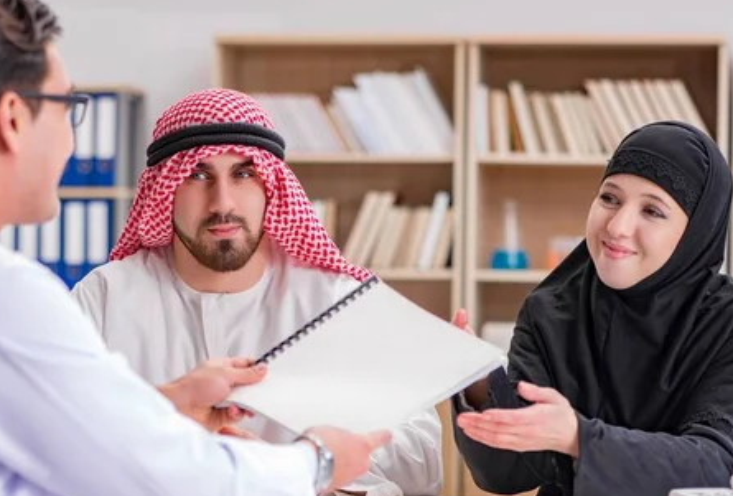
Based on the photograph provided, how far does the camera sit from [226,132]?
300 cm

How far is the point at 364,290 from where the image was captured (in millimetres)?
2351

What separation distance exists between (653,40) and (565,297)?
299cm

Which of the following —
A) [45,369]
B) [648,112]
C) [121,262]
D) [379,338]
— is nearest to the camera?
[45,369]

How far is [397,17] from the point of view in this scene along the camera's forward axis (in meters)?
6.16

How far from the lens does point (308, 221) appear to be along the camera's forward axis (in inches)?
120

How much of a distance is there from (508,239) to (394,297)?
3667mm

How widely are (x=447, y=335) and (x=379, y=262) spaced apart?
361 cm

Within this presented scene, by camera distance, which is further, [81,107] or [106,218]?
[106,218]

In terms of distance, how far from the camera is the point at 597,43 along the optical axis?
571cm

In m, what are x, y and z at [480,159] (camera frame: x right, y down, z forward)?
(0.43, -0.34, 5.75)

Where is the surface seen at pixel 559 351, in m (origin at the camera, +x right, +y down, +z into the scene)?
(0.35, 0.19, 2.78)

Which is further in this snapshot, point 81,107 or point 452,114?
point 452,114

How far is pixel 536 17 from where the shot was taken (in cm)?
608

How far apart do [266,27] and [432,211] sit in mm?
1076

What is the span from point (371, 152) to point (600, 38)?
0.96 metres

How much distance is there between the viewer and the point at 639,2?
605cm

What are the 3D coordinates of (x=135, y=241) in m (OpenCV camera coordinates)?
(-0.47, -0.01, 3.10)

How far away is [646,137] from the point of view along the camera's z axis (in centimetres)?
279

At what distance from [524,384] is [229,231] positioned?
2.82ft

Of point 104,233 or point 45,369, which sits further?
point 104,233

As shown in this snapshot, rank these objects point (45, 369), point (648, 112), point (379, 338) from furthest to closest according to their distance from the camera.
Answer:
point (648, 112) > point (379, 338) > point (45, 369)

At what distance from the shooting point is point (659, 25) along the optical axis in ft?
19.9
